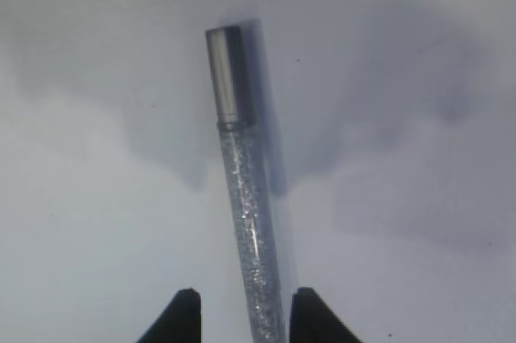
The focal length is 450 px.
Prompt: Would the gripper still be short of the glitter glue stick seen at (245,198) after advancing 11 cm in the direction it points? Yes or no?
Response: No

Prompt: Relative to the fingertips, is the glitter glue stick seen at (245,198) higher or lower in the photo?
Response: Higher

